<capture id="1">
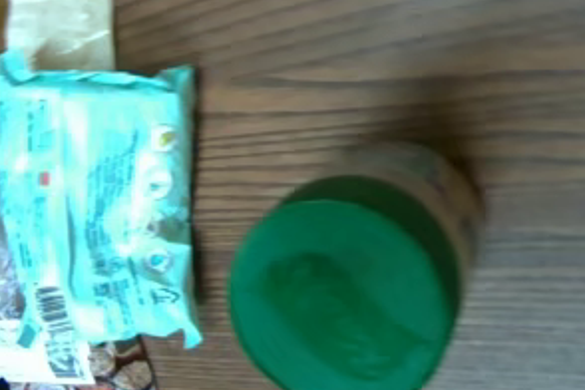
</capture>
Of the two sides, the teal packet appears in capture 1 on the left.
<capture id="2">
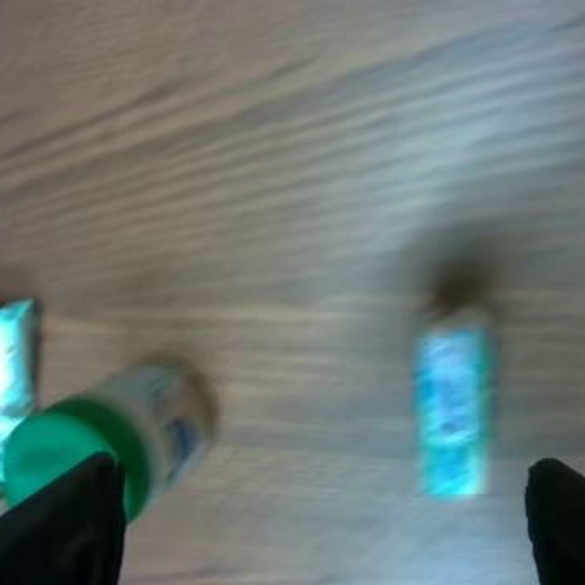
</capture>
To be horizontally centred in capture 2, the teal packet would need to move left.
